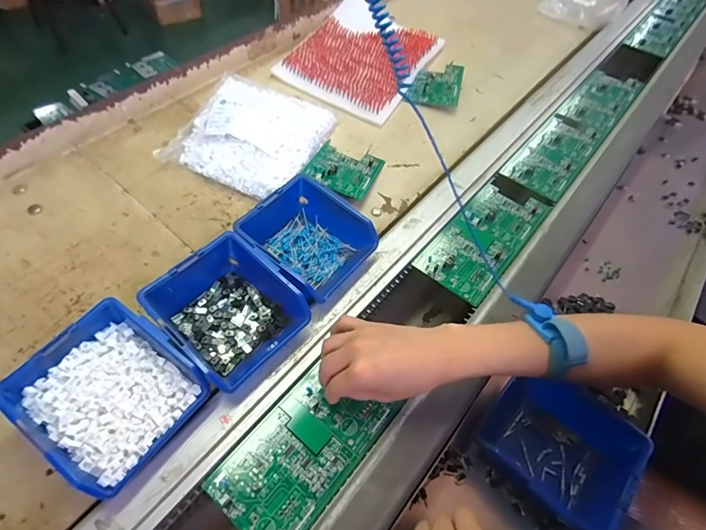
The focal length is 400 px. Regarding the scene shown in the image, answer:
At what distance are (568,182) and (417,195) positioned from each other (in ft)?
0.762

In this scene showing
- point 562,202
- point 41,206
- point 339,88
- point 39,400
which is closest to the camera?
point 39,400

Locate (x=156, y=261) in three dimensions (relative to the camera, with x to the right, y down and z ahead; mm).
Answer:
(-232, -4, 466)

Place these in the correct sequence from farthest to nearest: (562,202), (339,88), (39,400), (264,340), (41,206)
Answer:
(339,88), (562,202), (41,206), (264,340), (39,400)

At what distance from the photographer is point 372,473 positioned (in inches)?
14.23

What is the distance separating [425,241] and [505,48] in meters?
0.582

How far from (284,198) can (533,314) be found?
1.026 feet

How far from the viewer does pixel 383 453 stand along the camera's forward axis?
373 millimetres

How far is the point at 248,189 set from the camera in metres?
0.532

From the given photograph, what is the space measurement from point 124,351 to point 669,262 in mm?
734

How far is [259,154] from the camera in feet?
1.766

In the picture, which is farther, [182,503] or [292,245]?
[292,245]

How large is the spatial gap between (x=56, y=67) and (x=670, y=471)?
238.1cm

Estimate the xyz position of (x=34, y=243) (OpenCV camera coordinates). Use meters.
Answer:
(-0.372, -0.025, 0.457)

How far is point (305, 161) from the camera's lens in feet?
1.853

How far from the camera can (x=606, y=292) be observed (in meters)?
0.560

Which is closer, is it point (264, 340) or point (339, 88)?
point (264, 340)

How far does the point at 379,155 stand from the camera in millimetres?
623

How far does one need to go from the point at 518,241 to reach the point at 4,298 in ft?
1.996

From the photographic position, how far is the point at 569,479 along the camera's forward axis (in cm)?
42.3

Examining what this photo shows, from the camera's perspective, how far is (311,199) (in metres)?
0.505

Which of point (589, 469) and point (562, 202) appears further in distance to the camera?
point (562, 202)

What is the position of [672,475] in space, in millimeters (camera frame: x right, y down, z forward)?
(516, 339, 660)
